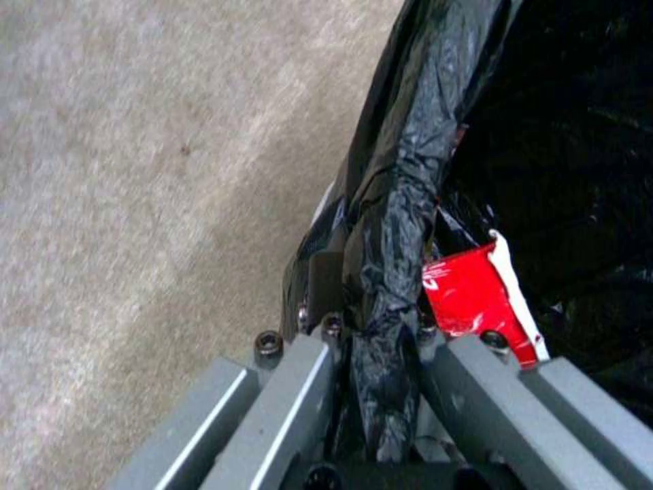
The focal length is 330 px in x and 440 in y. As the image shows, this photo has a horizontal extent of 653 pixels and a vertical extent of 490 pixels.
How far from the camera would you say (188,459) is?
62 mm

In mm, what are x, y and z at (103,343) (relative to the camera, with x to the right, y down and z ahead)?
(-183, 61, 272)

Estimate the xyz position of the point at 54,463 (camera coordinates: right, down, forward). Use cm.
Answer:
(-20.8, 12.6, 25.3)

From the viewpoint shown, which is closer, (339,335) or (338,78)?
(339,335)

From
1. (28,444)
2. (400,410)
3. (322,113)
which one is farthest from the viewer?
(322,113)

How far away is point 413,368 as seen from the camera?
95 mm

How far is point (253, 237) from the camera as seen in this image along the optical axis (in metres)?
0.332

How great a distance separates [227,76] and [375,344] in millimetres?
299

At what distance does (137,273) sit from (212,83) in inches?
5.92

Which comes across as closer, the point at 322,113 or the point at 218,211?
the point at 218,211

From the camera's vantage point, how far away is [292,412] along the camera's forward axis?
70 mm

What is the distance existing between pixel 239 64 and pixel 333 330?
296 millimetres

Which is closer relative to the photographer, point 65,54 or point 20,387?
point 20,387

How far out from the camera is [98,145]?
0.913ft

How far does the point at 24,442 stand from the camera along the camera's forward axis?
0.810 feet

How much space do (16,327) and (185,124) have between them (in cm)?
17.6

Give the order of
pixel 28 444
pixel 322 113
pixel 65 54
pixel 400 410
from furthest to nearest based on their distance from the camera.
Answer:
pixel 322 113 > pixel 65 54 > pixel 28 444 > pixel 400 410

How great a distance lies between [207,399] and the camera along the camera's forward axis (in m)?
0.072

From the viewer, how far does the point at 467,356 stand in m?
0.082

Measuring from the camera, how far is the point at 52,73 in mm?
268

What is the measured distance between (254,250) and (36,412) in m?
0.192

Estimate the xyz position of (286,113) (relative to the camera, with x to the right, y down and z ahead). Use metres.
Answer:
(-0.042, -0.104, 0.354)

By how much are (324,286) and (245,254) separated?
0.744ft
